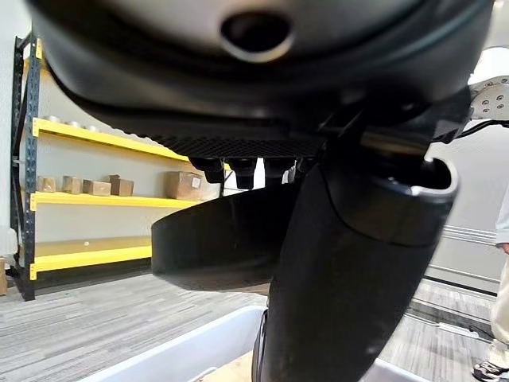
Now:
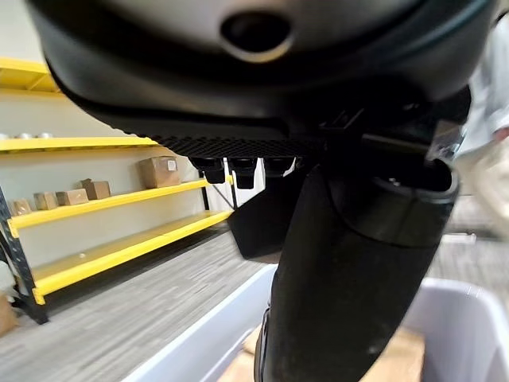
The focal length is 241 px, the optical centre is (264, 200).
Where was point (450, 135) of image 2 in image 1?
on the gripper
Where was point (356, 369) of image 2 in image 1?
on the gripper
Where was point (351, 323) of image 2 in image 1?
on the gripper
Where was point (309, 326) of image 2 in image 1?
on the gripper
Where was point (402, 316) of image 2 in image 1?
on the gripper
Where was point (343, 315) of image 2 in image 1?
on the gripper
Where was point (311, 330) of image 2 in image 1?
on the gripper
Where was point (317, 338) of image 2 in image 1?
on the gripper
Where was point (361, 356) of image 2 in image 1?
on the gripper
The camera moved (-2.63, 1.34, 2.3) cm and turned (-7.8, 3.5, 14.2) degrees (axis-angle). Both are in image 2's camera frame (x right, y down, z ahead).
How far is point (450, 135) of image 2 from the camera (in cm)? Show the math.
Match in image 1: it moves with the camera, so can't triangulate
Depth ≈ 6.2 cm
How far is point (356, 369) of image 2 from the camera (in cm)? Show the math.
Match in image 1: it moves with the camera, so can't triangulate
Depth ≈ 7.8 cm
